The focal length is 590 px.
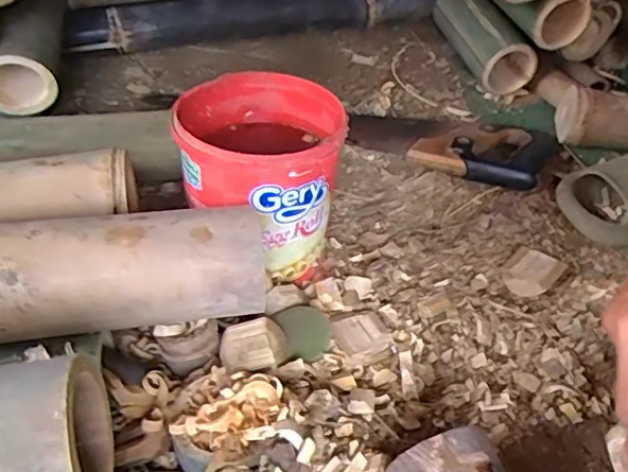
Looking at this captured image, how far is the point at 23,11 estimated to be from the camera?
0.629m

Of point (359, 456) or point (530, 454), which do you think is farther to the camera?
point (530, 454)

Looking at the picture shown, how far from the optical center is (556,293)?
0.559m

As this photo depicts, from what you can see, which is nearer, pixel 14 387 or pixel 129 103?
pixel 14 387

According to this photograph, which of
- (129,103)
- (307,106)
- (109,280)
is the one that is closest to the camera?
(109,280)

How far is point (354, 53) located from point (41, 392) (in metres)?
0.745

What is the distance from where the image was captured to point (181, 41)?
82.2 cm

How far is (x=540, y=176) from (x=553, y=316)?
21.2cm

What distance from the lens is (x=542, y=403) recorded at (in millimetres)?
473

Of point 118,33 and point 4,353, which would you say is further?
point 118,33

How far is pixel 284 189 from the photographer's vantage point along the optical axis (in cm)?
46.2

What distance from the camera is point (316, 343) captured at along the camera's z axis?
48.8 centimetres

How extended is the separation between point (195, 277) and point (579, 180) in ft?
1.479

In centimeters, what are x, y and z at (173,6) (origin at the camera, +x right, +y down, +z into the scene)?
(-18.6, -30.4, 78.0)

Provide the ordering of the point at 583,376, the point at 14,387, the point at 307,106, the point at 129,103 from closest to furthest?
the point at 14,387
the point at 583,376
the point at 307,106
the point at 129,103

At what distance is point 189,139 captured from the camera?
448mm

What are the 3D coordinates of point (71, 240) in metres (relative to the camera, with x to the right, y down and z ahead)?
(-0.161, 0.003, 0.395)

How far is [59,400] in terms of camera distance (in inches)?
10.57

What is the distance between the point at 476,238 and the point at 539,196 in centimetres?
11.6

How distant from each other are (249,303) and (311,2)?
0.561m

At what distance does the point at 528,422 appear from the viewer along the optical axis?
0.460m

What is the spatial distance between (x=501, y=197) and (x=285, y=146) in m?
0.256

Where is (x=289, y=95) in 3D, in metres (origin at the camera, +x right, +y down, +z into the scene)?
(-0.023, -0.130, 0.546)
